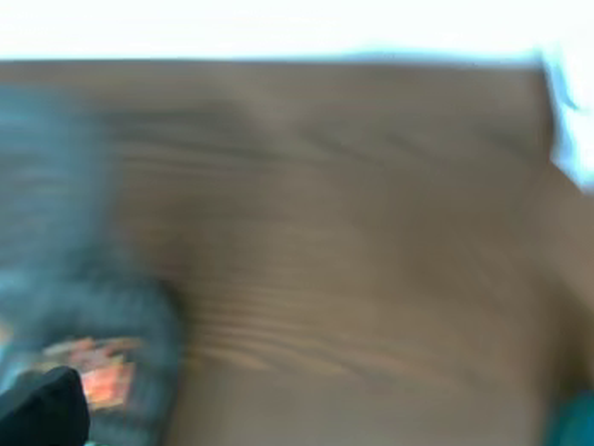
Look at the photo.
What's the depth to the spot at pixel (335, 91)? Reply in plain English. The estimated depth of the spot at pixel (335, 91) from the camera is 579mm.
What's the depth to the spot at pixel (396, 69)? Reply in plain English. The estimated depth of the spot at pixel (396, 69) from the camera is 575mm.
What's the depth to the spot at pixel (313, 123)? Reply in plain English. The estimated depth of the spot at pixel (313, 123) from the camera is 568mm.
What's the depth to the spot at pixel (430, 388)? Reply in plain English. The estimated depth of the spot at pixel (430, 388) from the camera is 449mm.
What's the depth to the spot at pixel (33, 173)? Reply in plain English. The estimated depth of the spot at pixel (33, 173) from the camera is 610mm.
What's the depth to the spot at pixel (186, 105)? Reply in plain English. The estimated depth of the spot at pixel (186, 105) from the camera is 608mm.
